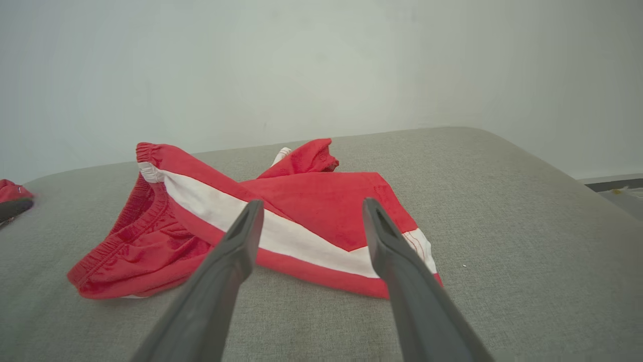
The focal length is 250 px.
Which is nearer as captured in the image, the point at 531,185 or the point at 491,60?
the point at 531,185

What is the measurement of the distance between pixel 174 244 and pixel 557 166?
99.6cm

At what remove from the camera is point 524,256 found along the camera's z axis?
0.217m

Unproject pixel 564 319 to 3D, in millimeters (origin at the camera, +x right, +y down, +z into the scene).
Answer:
(182, 90, 173)

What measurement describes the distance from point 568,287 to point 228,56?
2.312ft

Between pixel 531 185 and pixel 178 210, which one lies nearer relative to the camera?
pixel 178 210

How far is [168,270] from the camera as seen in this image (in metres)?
0.213

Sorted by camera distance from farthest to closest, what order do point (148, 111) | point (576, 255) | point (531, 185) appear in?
point (148, 111) > point (531, 185) > point (576, 255)

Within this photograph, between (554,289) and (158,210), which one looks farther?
(158,210)

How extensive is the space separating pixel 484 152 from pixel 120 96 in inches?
32.96

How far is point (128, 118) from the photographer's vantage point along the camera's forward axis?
64.4cm

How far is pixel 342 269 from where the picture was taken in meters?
0.213

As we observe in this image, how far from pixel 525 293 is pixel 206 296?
0.239 m

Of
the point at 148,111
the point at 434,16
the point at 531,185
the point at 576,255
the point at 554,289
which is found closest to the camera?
the point at 554,289

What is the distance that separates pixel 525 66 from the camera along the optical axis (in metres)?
0.581

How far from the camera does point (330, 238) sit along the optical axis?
0.231 meters

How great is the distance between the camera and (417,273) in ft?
0.239

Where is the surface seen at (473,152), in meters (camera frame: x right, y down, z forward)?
(0.240, -0.075, 0.383)

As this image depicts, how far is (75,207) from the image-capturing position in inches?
13.64

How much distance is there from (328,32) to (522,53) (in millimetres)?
469

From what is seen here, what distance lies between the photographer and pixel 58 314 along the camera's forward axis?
0.699ft

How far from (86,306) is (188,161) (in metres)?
0.165

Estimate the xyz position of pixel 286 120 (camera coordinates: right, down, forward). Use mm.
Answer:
(-96, -212, 651)
